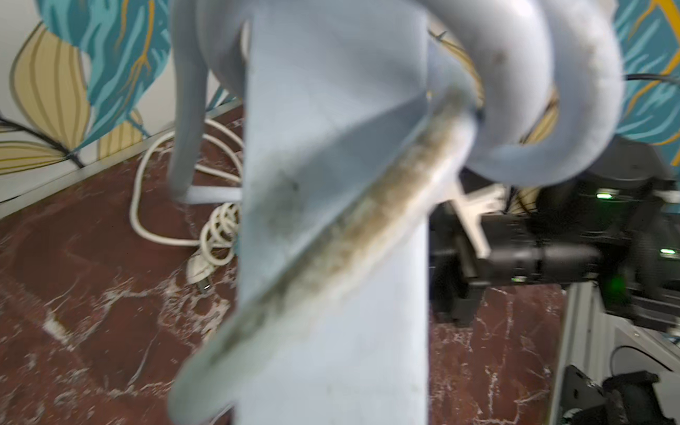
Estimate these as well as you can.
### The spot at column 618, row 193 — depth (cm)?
24.6 centimetres

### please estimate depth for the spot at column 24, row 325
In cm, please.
38.1 centimetres

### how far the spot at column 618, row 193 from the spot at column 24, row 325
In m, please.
0.564 metres

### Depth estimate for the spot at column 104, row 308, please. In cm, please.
41.9 centimetres

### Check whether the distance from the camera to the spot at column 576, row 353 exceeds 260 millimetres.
yes

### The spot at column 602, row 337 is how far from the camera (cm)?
68.6 centimetres

